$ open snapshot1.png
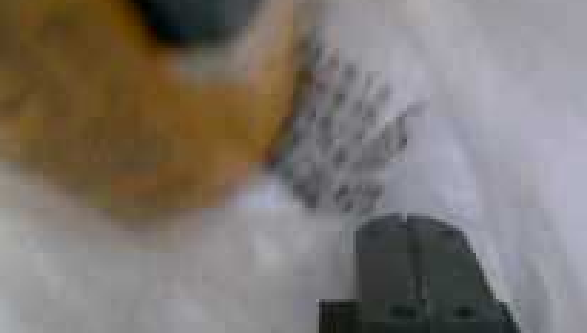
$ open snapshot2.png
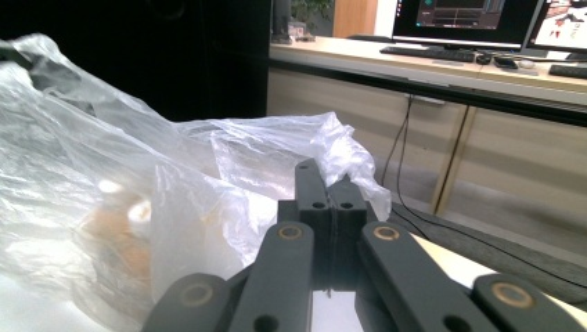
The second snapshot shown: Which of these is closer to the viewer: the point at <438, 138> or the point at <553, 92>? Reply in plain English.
That's the point at <553, 92>.
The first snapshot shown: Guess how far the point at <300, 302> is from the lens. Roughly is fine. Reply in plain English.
Its depth is about 13 centimeters.
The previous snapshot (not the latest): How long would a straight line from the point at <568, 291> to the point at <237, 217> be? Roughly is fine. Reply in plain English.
Around 8 centimeters, point to point.
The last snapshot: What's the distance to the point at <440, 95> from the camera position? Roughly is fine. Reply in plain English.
It's about 96 centimeters away.
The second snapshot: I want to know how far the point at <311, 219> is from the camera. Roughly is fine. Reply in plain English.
Maybe 8 centimeters.
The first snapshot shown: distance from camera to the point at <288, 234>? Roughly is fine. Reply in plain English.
Maybe 13 centimeters.
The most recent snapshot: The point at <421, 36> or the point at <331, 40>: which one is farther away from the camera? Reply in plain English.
That would be the point at <331, 40>.
